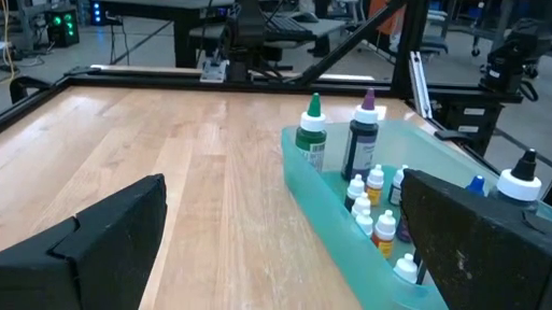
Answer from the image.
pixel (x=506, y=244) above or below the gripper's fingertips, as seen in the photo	below
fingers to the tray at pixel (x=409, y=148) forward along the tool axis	338 mm
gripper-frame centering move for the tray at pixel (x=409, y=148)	right: 209 mm / down: 144 mm
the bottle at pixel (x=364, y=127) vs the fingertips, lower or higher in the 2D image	higher
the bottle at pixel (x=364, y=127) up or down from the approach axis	down
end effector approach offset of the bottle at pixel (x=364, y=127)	284 mm
